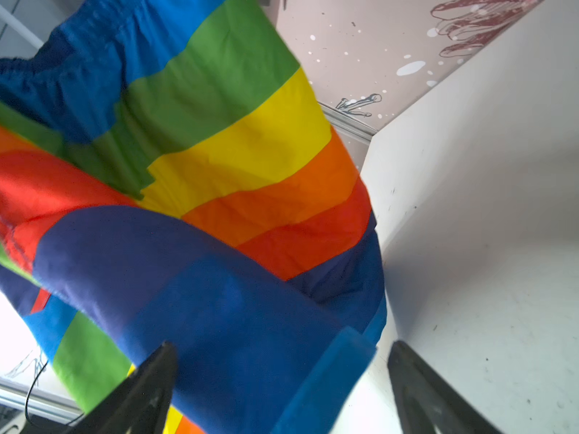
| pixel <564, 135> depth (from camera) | 24.0 cm. |
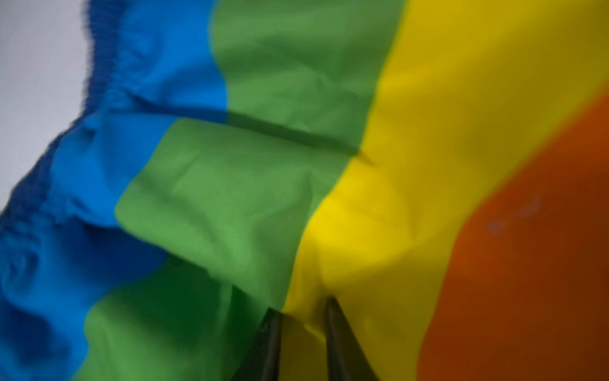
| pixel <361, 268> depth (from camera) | 8.7 cm. |
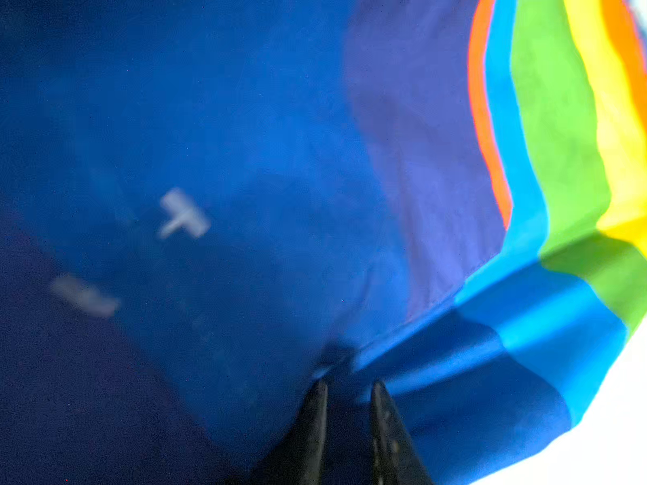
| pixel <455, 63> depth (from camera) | 10.2 cm. |
